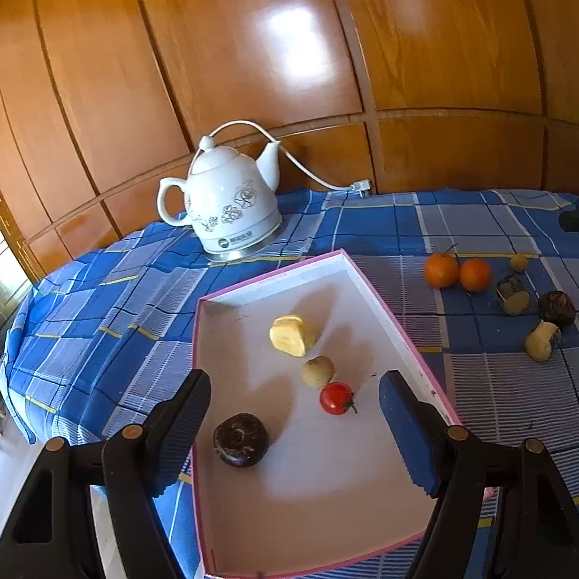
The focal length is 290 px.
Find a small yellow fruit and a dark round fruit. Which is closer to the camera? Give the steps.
Small yellow fruit: pixel (318, 370), depth ≈ 23.1 cm
Dark round fruit: pixel (239, 438), depth ≈ 19.5 cm
Depths: 19.5 < 23.1
Answer: dark round fruit
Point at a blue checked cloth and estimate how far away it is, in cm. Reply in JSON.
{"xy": [99, 342], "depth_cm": 36.7}
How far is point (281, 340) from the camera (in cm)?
27.8
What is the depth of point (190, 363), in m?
0.306
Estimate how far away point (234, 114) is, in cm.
49.5
